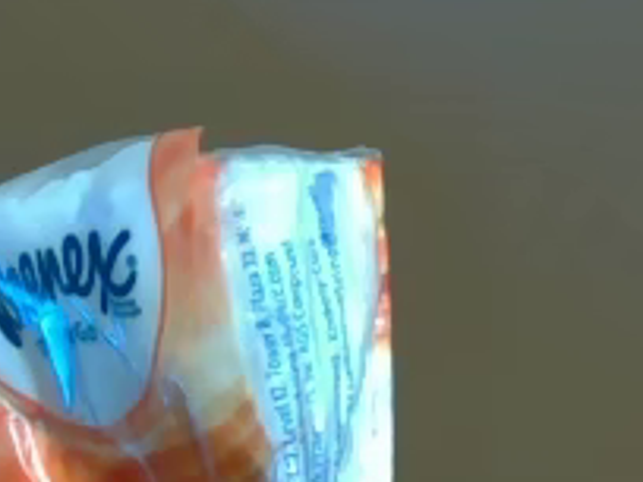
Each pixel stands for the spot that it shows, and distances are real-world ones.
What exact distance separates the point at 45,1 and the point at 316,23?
0.061 metres

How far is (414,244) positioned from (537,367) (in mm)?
56

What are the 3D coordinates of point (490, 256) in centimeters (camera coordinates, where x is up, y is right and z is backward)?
(-0.4, 4.2, -26.1)

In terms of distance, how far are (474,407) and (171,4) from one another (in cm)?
15.0

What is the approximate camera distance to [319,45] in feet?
0.737

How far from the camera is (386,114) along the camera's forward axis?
23.5 cm

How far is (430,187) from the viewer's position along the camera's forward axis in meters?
0.248

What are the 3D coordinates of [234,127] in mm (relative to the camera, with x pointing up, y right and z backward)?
(27, -21, -244)

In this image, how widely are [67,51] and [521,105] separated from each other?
10.4 cm

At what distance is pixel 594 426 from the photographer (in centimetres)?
30.2

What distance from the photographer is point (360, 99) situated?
0.233m

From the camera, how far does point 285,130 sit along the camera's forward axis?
24.3cm

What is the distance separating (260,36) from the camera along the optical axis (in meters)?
0.225

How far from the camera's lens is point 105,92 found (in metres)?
0.241

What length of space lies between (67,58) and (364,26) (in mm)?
70

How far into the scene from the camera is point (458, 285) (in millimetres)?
270

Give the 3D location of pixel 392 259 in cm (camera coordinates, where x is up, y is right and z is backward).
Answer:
(-0.5, 1.8, -26.7)
